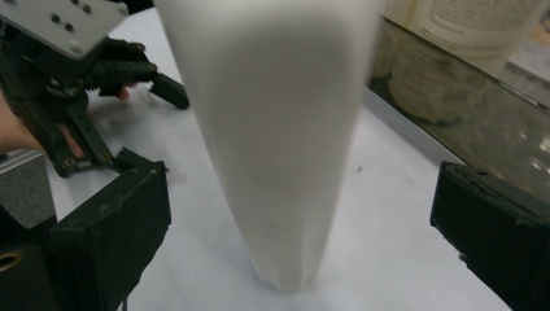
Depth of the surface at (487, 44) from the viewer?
About 0.188 m
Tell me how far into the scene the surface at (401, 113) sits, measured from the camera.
About 0.267 m
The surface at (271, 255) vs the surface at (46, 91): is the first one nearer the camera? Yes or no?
Yes
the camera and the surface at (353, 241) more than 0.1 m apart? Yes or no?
Yes
